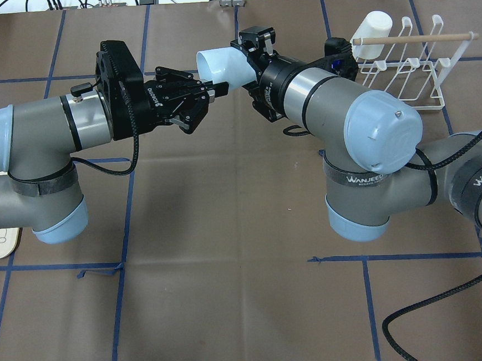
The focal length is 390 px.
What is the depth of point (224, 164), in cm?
87.3
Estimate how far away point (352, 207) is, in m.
0.452
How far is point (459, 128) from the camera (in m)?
0.878
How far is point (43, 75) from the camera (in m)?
1.006
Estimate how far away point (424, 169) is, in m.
0.449
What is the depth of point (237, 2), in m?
1.052
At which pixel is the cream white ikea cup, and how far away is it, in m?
(376, 24), 0.817 m
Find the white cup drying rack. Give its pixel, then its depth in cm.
(434, 79), 92.5 cm
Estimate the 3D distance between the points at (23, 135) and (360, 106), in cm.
38.2
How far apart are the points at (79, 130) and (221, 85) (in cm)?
21.2
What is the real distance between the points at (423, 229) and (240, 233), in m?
0.376
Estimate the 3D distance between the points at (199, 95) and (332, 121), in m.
0.223
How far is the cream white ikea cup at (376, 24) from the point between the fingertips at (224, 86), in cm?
42.5
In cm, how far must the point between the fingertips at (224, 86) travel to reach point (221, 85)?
1.6
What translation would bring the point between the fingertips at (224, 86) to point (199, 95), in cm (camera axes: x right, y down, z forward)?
-3.7, 1.9, -3.2
